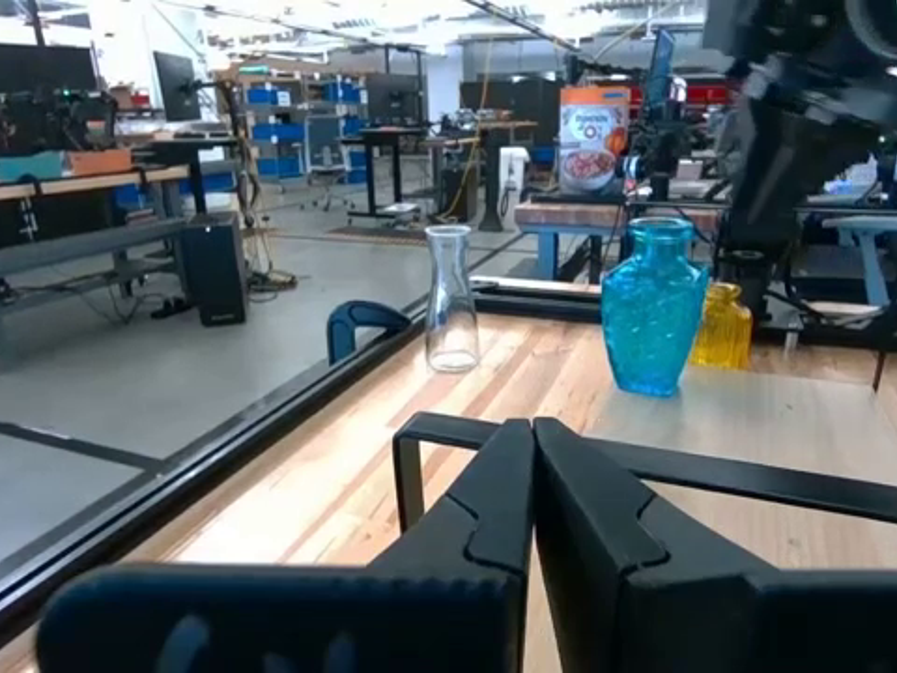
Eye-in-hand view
(1) Quick check: width of the blue vase at (654, 288)?
A) 2.6 cm B) 7.3 cm C) 4.3 cm
Solution: B
(2) Depth comparison between the amber vase at (726, 329) and the blue vase at (654, 288): which is farther?
A) the blue vase B) the amber vase
Solution: B
(3) Can you measure the blue vase at (654, 288) to the amber vase at (726, 329)?
A) 16.2 cm B) 27.7 cm
Solution: A
(4) Longest side of the blue vase at (654, 288) — how long?
A) 13.2 cm B) 25.0 cm
Solution: A
